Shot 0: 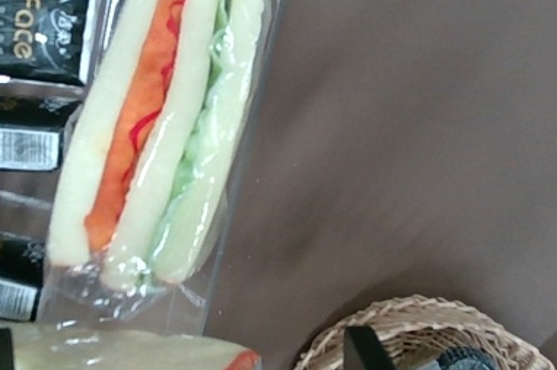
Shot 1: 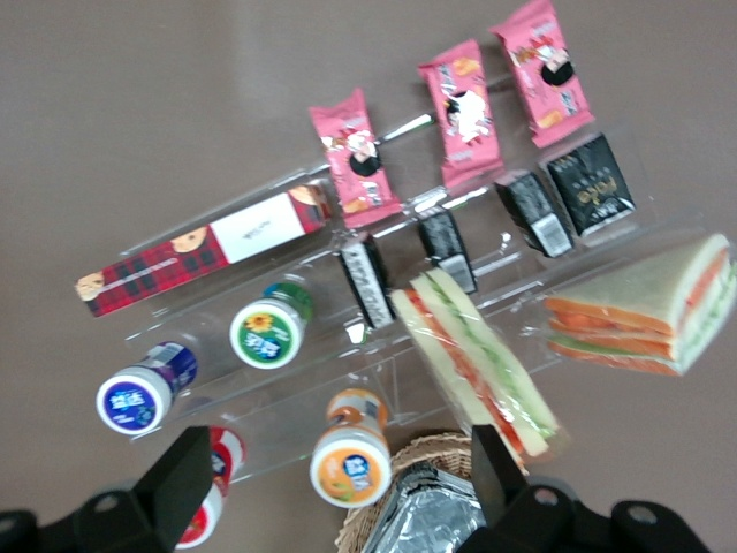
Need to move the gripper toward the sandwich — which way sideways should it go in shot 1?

right

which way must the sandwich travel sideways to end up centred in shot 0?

right

